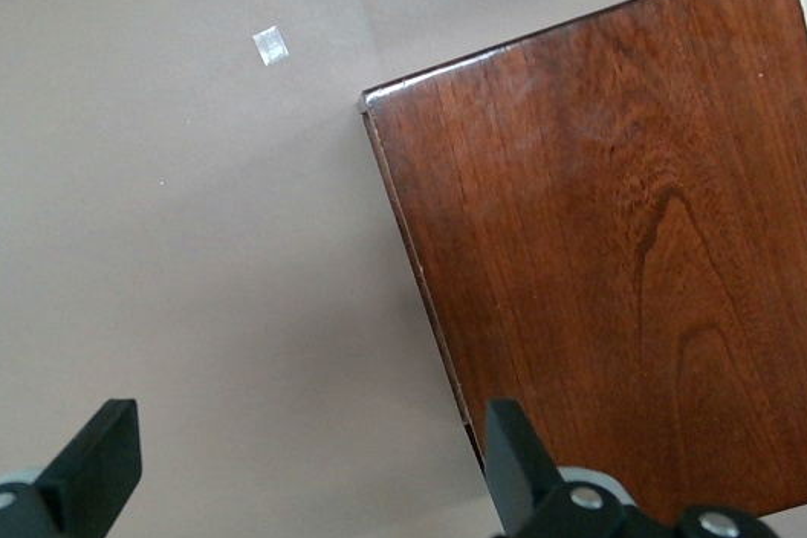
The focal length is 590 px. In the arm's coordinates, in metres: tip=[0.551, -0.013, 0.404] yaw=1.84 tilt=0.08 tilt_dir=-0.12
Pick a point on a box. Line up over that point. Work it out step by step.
Box: at (619, 231)
Where the gripper would land: (335, 202)
Offset right in the image ≈ 0.177 m
Offset up in the image ≈ 0.011 m (as if seen from straight overhead; perspective puts the point's pixel below the landing spot)
Image right, in the arm's axes = (cos(yaw), sin(yaw)) = (cos(1.84), sin(1.84)) = (-0.266, 0.964)
Image up, in the arm's axes = (-sin(yaw), cos(yaw)) = (-0.964, -0.266)
Move = offset right * image right + offset up * image up = 0.177 * (-0.266, 0.964) + 0.011 * (-0.964, -0.266) = (-0.058, 0.168) m
Goal = tip + move = (0.551, -0.013) + (-0.058, 0.168) = (0.493, 0.155) m
Length of the move = sqrt((-0.058)^2 + 0.168^2) = 0.178 m
Lined up to begin with (within 0.02 m)? 0.178 >= 0.02, so no
